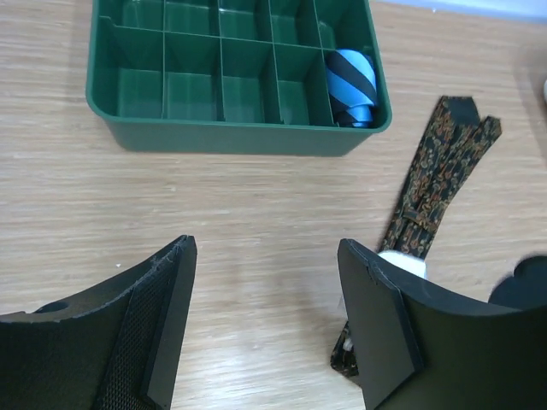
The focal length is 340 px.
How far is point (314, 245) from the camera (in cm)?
39.0
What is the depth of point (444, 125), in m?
0.485
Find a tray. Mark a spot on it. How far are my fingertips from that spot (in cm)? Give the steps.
Where the fingertips would meet: pixel (266, 248), depth ~ 14.9 cm
Tray: pixel (191, 76), depth ~ 41.2 cm
Ahead = object depth - fingertip depth = 41.2 - 14.9 = 26.3 cm
Right of the fingertips ~ -9.9 cm
Down from the fingertips ~ -17.9 cm
Total distance = sqrt(ahead**2 + right**2 + down**2) = sqrt(26.3**2 + (-9.9)**2 + (-17.9)**2) = 33.3 cm
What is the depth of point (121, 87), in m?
0.383
